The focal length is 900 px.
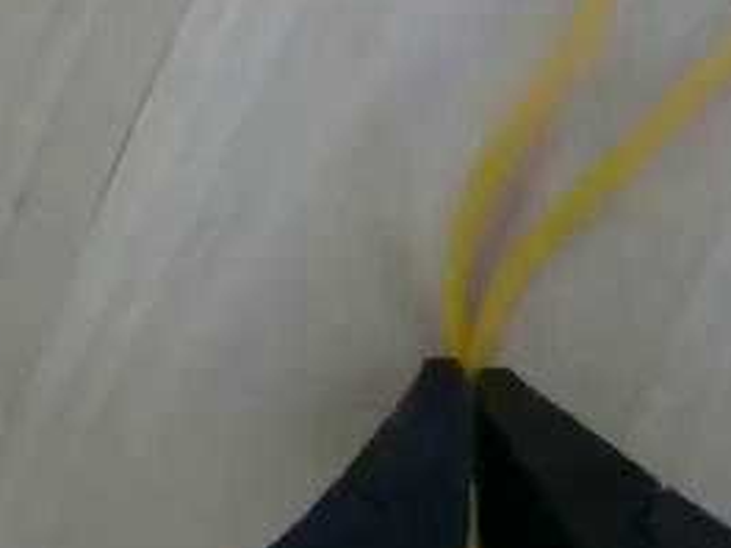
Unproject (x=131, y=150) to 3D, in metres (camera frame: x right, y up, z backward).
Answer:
(-0.024, 0.012, -0.090)

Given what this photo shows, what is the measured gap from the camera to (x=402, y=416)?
0.294ft

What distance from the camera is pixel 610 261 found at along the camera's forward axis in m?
0.090

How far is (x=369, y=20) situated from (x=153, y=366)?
4.1 centimetres

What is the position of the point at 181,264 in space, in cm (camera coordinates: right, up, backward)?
(-1.8, 0.1, -9.0)

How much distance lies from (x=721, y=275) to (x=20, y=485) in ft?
0.241

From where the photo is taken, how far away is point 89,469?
3.54 inches

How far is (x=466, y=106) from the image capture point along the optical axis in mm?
90

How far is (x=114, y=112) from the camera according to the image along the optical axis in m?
0.090

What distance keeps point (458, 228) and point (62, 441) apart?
0.148ft

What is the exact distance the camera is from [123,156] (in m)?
0.090

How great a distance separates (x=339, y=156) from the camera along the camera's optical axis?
3.54 inches

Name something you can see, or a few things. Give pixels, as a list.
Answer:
- yellow rubber band (682,12)

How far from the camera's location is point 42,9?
3.53 inches

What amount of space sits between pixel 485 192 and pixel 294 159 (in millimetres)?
20
